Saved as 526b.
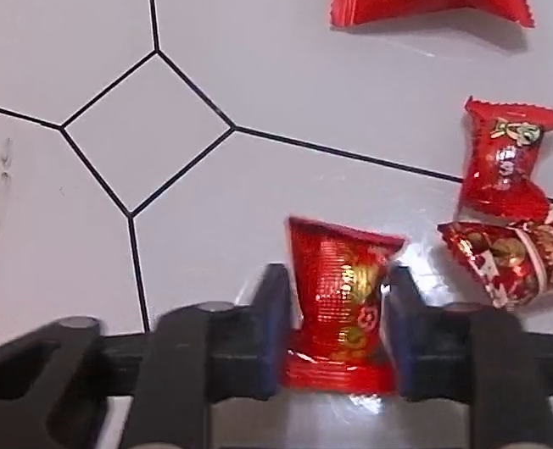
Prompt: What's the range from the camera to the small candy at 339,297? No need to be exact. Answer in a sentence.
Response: It's about 16 cm away.

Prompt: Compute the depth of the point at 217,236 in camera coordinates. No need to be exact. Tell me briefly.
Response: Estimated at 20 cm.

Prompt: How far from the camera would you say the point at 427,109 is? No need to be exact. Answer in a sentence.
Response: It's about 20 cm away.

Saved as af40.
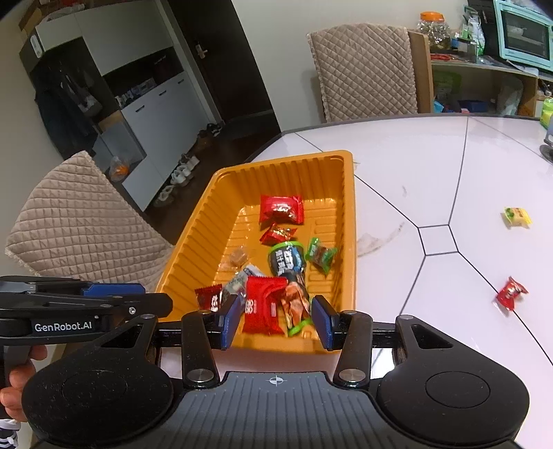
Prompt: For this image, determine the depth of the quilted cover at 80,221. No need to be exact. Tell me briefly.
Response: About 66 cm.

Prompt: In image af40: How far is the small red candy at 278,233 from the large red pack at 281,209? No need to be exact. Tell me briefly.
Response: About 4 cm apart.

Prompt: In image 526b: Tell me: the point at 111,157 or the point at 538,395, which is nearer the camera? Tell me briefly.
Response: The point at 538,395, by the look of it.

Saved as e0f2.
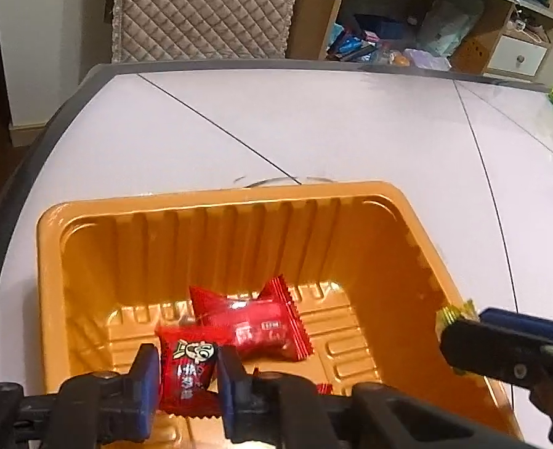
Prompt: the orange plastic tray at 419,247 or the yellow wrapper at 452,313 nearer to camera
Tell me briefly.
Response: The yellow wrapper.

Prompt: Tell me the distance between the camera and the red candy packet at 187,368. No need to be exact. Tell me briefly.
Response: Estimated at 14 cm.

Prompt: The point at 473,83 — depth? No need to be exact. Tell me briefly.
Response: Roughly 63 cm.

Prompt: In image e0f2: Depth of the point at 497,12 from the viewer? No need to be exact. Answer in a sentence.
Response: The point at 497,12 sits about 113 cm away.

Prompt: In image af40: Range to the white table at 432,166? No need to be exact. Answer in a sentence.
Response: It's 37 cm away.

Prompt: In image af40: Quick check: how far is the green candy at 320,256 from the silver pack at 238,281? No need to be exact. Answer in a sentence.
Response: That's roughly 10 cm.

